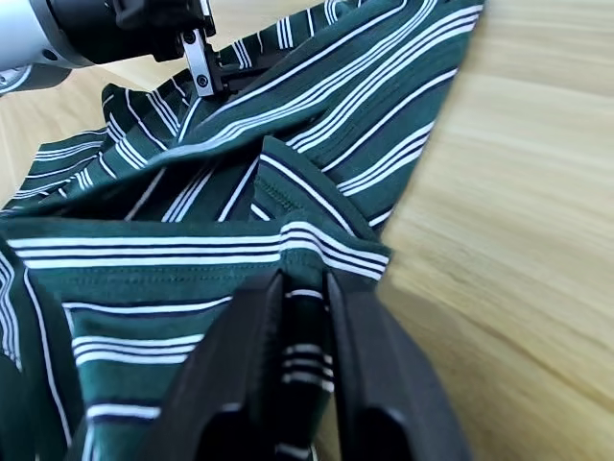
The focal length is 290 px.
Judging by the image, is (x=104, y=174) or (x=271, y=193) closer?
(x=271, y=193)

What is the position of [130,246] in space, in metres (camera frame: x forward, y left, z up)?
(0.117, 0.070, 0.001)

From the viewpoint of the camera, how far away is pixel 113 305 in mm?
115

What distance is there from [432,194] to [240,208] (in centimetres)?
9.2

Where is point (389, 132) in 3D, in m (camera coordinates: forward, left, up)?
(0.141, -0.041, 0.057)

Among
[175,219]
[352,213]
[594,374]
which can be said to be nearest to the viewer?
[594,374]

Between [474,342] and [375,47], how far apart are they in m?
0.161

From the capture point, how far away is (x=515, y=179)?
0.370 ft

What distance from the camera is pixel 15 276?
0.158 m

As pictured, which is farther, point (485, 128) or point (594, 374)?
point (485, 128)

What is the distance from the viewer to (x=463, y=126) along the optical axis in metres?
0.131

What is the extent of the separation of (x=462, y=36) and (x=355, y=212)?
113 mm

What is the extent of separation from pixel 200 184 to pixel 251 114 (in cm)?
5.1

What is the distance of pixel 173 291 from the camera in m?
0.115

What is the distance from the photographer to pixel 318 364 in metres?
0.093

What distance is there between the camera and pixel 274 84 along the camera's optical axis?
0.571 ft

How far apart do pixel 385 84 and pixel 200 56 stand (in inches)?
4.23

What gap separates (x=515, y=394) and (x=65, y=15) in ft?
0.815

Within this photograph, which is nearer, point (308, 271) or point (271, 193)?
point (308, 271)

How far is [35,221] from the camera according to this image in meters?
0.128

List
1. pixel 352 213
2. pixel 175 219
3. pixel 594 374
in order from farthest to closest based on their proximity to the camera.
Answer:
pixel 175 219, pixel 352 213, pixel 594 374

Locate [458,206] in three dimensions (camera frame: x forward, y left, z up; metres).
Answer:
(0.116, -0.061, 0.017)

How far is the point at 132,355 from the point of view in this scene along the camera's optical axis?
10.6 centimetres
